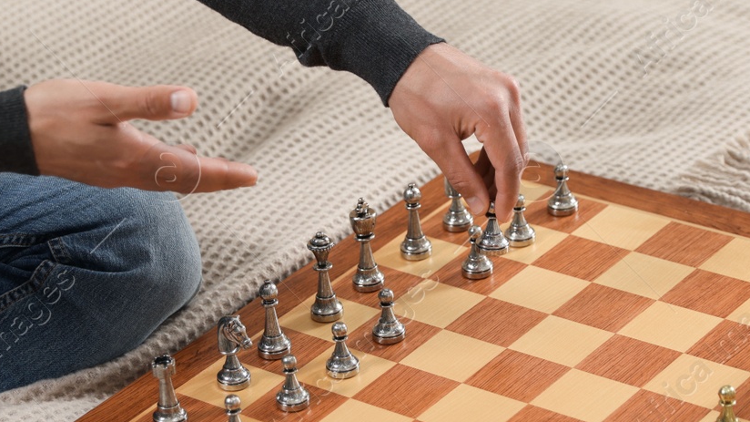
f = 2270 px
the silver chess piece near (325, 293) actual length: 6 centimetres.
